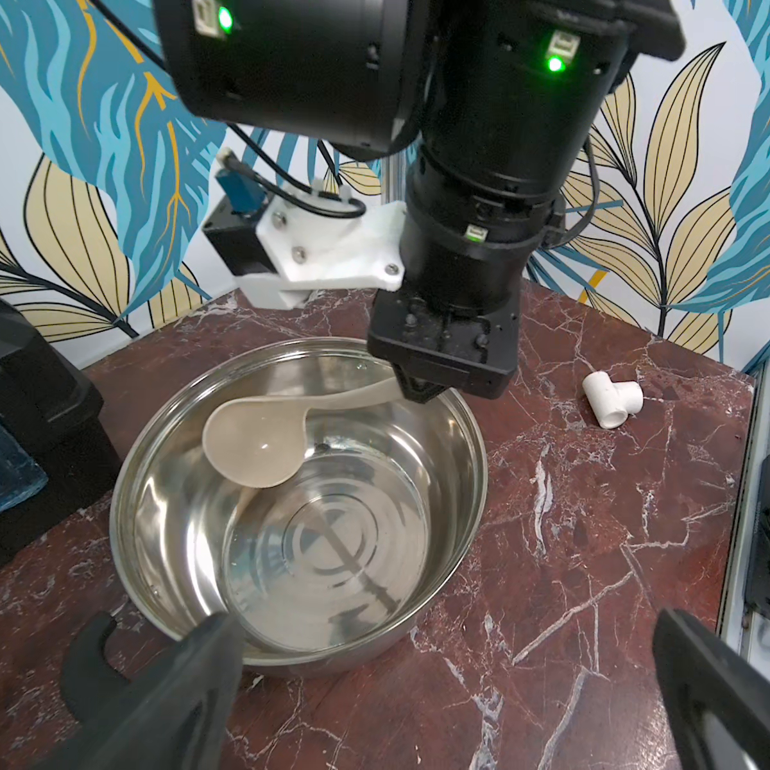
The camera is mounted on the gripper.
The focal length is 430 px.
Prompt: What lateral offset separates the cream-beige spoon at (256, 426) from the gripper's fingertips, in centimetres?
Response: Left 17.3 centimetres

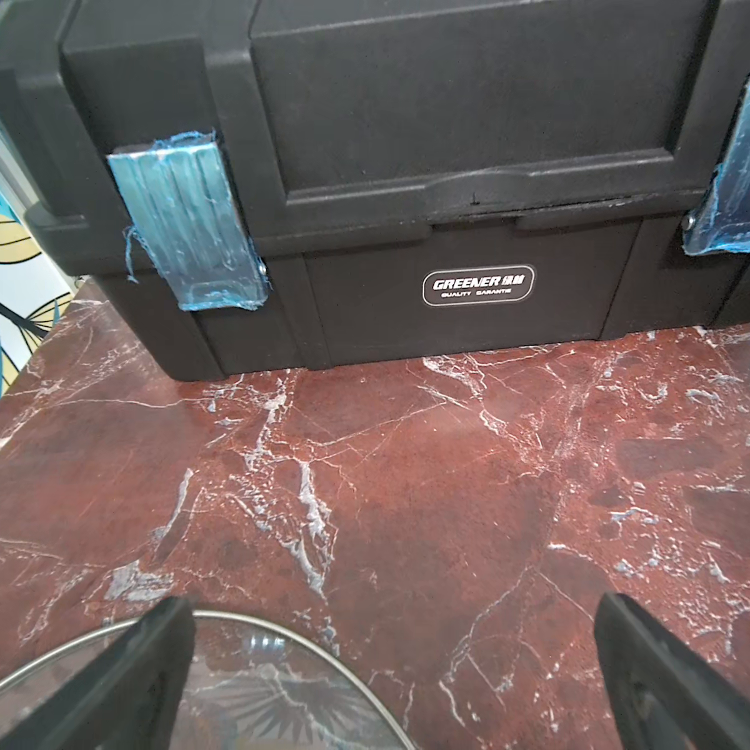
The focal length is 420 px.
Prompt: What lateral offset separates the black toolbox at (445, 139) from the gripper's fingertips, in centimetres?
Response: Right 2.2 centimetres

